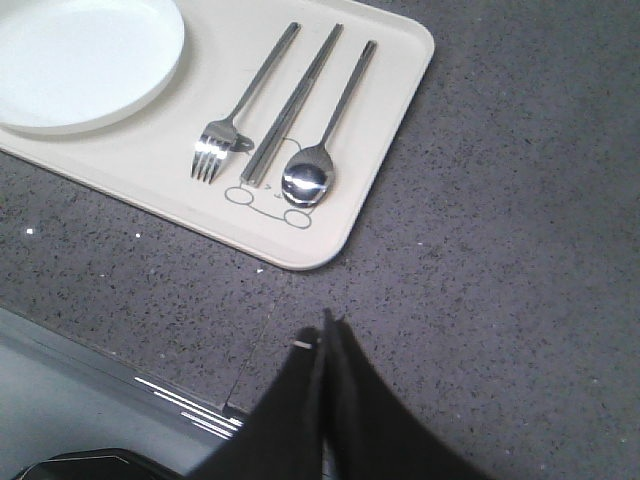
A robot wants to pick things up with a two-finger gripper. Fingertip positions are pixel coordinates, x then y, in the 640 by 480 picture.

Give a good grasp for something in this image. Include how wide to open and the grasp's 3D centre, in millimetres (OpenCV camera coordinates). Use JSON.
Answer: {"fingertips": [[221, 108], [253, 122]], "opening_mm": 29, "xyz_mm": [-62, -88, 387]}

